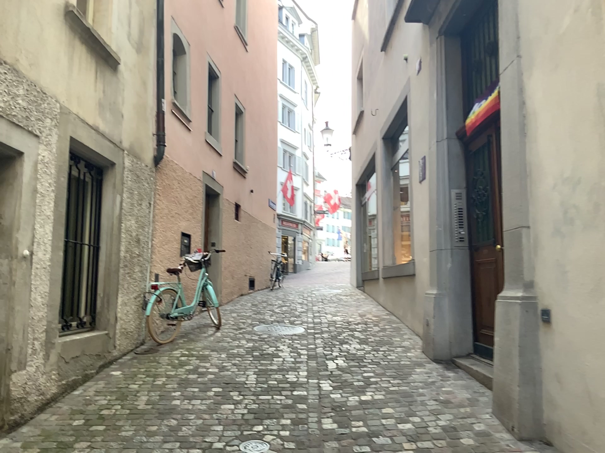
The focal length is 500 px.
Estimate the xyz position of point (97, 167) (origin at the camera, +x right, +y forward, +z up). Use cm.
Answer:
(-192, 482, 57)

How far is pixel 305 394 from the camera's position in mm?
4098

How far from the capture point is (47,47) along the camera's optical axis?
3.77 m

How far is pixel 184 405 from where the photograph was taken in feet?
12.6

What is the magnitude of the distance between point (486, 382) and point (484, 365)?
331mm

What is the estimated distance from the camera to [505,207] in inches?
139

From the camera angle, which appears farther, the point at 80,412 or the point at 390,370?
the point at 390,370

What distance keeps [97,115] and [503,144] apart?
3.55 metres

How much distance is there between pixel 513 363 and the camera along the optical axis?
10.4 ft

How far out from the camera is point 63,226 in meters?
4.16

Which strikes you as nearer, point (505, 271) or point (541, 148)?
point (541, 148)

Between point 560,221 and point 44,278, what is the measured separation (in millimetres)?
3545

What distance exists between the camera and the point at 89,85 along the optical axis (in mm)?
4527

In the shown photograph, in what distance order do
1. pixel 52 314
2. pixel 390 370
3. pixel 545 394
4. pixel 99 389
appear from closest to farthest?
pixel 545 394, pixel 52 314, pixel 99 389, pixel 390 370

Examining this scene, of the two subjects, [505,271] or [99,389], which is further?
[99,389]

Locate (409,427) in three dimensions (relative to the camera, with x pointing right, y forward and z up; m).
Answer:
(0.73, 3.31, -1.32)

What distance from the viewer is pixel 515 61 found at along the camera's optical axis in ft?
11.6

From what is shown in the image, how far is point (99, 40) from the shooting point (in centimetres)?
468

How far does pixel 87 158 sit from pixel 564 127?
3864 millimetres

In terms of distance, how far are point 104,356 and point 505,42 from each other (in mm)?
4465

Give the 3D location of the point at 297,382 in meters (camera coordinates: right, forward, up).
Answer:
(0.00, 4.43, -1.37)

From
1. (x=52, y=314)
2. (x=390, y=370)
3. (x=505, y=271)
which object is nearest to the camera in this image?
(x=505, y=271)

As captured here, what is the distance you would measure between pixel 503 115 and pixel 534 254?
106 centimetres
